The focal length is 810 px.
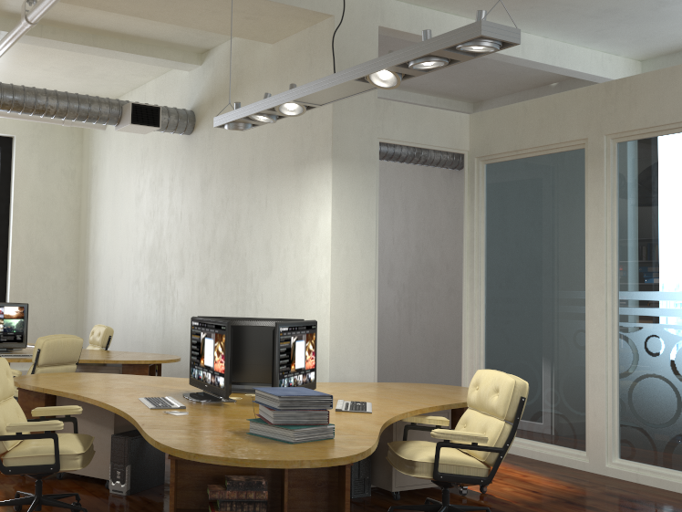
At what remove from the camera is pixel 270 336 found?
603 cm

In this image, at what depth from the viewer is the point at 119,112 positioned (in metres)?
9.32

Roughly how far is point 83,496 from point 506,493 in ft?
10.5

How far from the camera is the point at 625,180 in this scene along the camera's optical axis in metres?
7.53

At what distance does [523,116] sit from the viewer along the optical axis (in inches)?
327

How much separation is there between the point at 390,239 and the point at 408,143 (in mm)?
5841

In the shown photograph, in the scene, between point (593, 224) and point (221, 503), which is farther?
point (593, 224)

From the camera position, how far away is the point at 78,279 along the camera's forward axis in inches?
514

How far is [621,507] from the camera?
6327 mm

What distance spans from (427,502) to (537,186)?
3.70 meters

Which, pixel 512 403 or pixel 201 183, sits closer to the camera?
pixel 512 403

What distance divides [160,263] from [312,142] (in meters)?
3.54

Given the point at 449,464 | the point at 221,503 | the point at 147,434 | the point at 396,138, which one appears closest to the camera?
the point at 221,503

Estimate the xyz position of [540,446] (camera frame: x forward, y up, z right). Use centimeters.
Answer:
(802, -177, 182)

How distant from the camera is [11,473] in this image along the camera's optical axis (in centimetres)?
453

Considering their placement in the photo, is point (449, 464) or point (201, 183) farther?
point (201, 183)

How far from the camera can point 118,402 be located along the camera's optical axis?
203 inches

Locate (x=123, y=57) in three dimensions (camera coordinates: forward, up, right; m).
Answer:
(9.48, 2.40, -2.61)

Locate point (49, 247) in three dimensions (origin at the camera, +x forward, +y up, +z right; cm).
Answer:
(1280, 13, -478)

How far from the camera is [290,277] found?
8.17 meters

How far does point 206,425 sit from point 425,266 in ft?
30.4

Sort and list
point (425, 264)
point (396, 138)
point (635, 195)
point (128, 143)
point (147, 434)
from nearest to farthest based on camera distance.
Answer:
point (147, 434) < point (635, 195) < point (396, 138) < point (128, 143) < point (425, 264)

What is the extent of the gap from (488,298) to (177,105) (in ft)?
15.3
